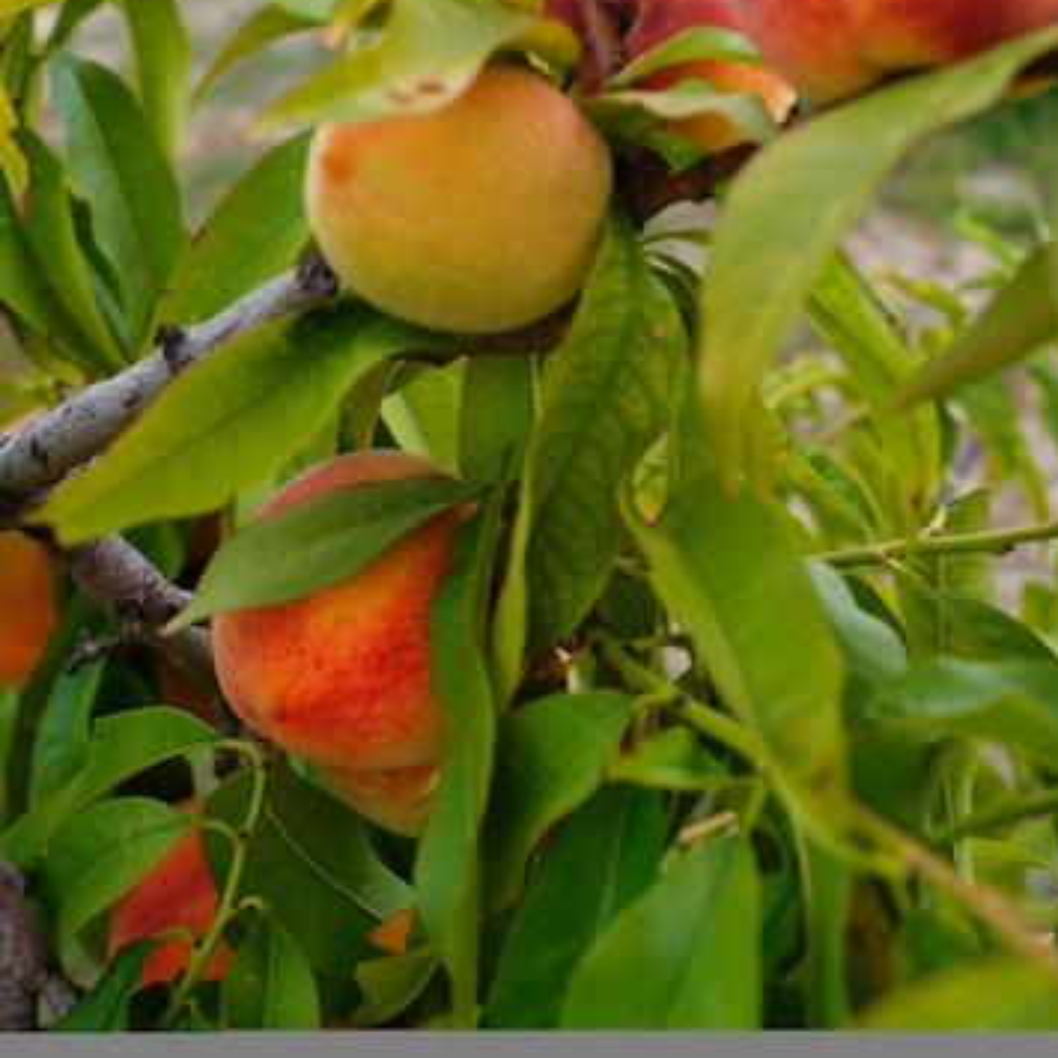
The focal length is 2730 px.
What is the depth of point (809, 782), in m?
0.56
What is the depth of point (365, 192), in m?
0.61
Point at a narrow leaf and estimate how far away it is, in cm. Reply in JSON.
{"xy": [818, 216], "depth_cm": 54.0}
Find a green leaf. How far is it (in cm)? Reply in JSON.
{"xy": [463, 755], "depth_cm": 61.3}
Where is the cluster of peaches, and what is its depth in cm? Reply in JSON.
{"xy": [520, 153], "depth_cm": 61.5}
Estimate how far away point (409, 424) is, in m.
0.89
